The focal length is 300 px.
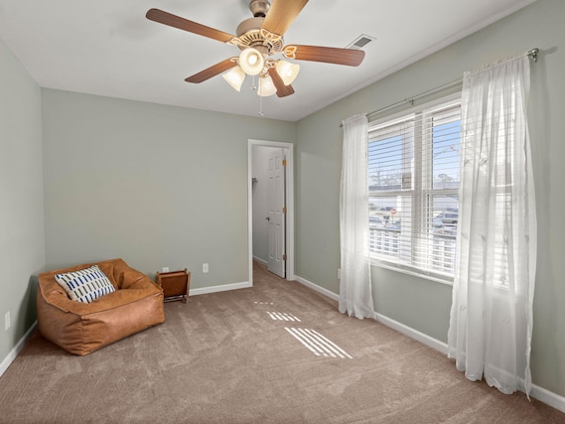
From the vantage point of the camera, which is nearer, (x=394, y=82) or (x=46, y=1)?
(x=46, y=1)

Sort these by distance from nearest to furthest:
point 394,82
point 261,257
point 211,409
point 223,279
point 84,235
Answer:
point 211,409
point 394,82
point 84,235
point 223,279
point 261,257

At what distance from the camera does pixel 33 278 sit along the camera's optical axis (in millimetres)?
3075

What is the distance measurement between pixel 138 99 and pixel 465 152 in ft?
12.1

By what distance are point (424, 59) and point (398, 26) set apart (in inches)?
23.3

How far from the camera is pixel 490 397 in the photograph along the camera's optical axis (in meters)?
1.99

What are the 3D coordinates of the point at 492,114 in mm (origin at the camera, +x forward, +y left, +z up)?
(2104, -1458, 677)

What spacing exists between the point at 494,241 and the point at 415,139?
45.6 inches

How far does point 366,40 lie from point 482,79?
3.00 feet

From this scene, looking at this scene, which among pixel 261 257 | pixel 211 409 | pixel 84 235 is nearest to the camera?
pixel 211 409

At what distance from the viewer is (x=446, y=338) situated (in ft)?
8.40

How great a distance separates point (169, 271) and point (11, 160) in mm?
2101

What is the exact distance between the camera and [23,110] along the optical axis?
9.38ft

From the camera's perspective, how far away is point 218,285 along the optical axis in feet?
14.4

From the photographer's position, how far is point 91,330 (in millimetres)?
2547

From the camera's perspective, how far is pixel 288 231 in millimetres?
4929

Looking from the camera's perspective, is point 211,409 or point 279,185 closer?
point 211,409

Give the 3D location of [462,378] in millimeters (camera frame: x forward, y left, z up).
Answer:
(2201, -1307, -1213)

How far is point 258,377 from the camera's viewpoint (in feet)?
7.35

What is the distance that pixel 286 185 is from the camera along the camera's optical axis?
16.2 ft

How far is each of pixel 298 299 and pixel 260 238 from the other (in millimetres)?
2588

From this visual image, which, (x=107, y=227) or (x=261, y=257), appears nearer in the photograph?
(x=107, y=227)

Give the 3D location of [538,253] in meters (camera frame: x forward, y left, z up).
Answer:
(1.97, -1.67, -0.27)
